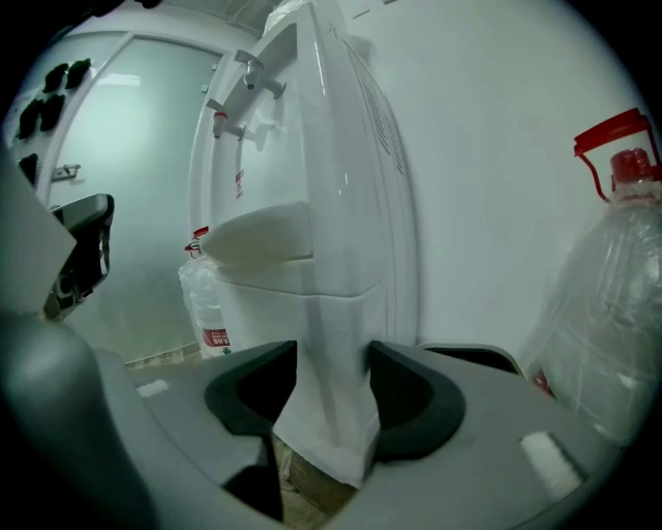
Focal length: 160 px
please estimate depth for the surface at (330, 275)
about 103 mm
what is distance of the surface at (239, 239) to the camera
about 112 mm
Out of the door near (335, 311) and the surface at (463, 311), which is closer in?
the door near (335, 311)
